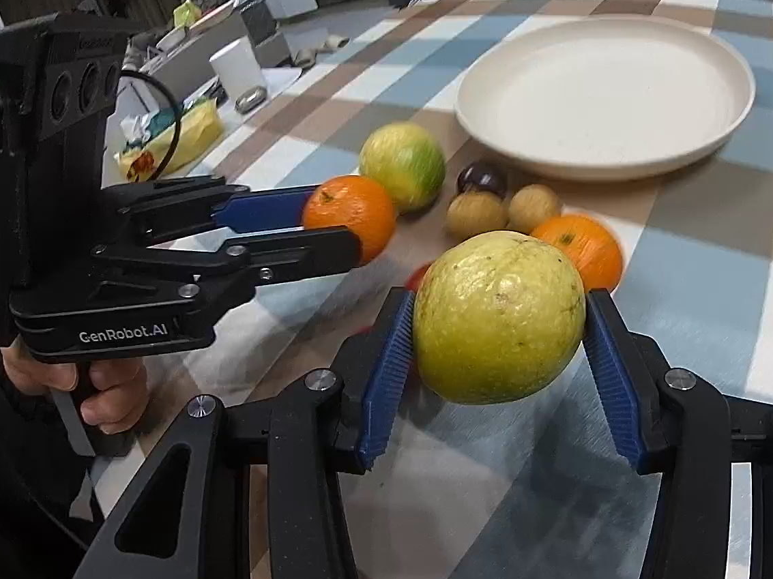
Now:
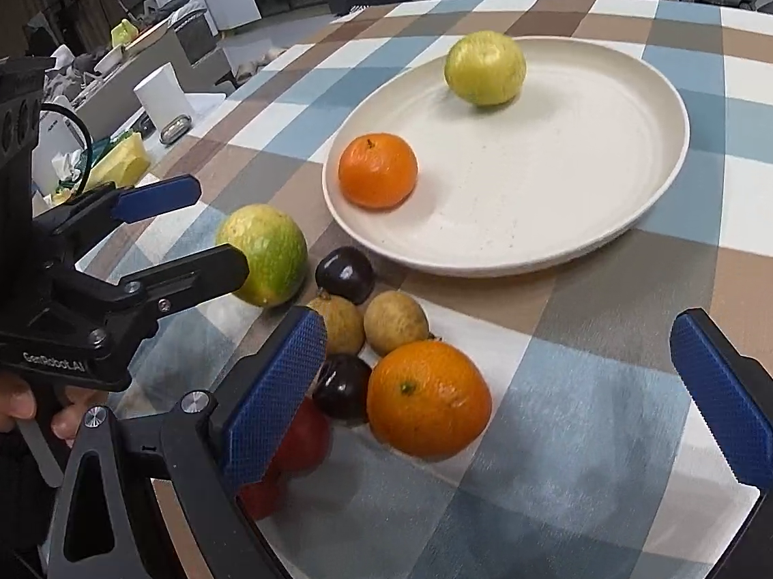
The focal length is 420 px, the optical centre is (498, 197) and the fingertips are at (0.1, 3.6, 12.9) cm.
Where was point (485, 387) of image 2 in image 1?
[619, 249]
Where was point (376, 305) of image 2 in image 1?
[522, 194]
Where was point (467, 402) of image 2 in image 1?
[610, 254]
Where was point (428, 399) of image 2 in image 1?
[582, 248]
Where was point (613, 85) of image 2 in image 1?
[689, 55]
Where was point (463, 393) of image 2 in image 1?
[606, 248]
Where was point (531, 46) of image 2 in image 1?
[619, 24]
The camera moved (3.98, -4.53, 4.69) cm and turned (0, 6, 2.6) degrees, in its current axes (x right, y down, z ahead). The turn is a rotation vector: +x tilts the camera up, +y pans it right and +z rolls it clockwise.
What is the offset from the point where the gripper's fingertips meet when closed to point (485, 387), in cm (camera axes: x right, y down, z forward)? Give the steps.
Match in image 1: (619, 249)
Lens distortion: too large to triangulate
Depth by eye ≈ 13.5 cm
Right of the camera ≈ -0.5 cm
Down from the camera ≈ 6.6 cm
Offset = (right, down, depth) - fingertips = (-0.5, 6.6, 13.5) - (0.1, 3.6, 12.9) = (-0.6, 3.0, 0.6) cm
Would the fingertips close on that exact spot? no
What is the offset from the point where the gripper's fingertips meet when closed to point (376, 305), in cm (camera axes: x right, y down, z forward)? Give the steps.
Match in image 1: (522, 194)
Lens distortion: small
With the camera's turn undone = (522, 194) rotated by (0, -6, -2.6) degrees = (478, 194)
Shift in y = 194 - 305 = -111 px
Pixels from centre = 194 - 197 = -3 px
Depth = (focal length * move down - pixels from centre * move ahead) / shift = (420 * (-4.53) - (-3) * 4.69) / (-111) = (-1902.6 - (-14.07)) / (-111) = -1888.53 / (-111) = 17.0 cm
Right of the camera ≈ -5.2 cm
Down from the camera ≈ 4.7 cm
Offset = (right, down, depth) - fingertips = (-5.2, 4.7, 17.0) - (0.1, 3.6, 12.9) = (-5.3, 1.1, 4.1) cm
Would the fingertips close on that exact spot? no
